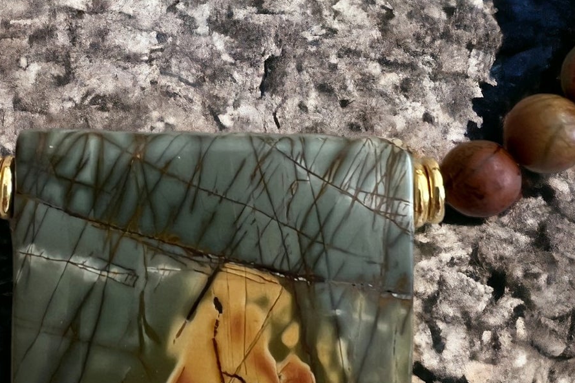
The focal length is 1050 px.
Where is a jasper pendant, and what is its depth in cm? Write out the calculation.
Pixel: (214, 294)
Edge pixels: (15, 275), (411, 312)
Size in pixels = √((411 - 15)² + (312 - 275)²) = 398 px
Physical size ≈ 3.7 cm
Distance from the camera = focal length × physical size / size in pixels = 1050 × 3.7 / 398 = 9.8 cm
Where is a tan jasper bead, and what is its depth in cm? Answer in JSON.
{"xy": [547, 132], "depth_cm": 10.1}
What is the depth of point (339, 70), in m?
0.111
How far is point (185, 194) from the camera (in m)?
0.097
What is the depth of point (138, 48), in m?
0.112
